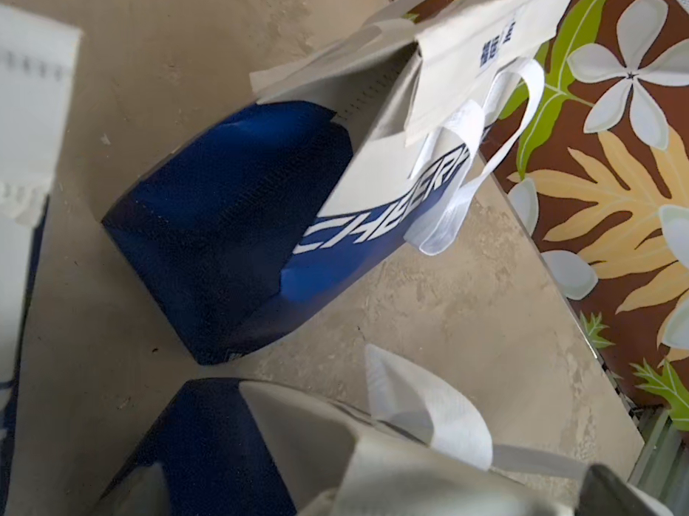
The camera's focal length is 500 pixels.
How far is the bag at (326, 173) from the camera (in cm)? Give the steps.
Actual size ≈ 27.2 cm
Edge pixels: (138, 274), (535, 62)
Size in pixels = √((535 - 138)² + (274 - 62)²) = 450 px
Depth = focal length × actual size / size in pixels = 500 × 27.2 / 450 = 30.2 cm
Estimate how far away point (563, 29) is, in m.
0.59
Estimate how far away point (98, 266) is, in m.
0.32
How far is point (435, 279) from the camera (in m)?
0.49
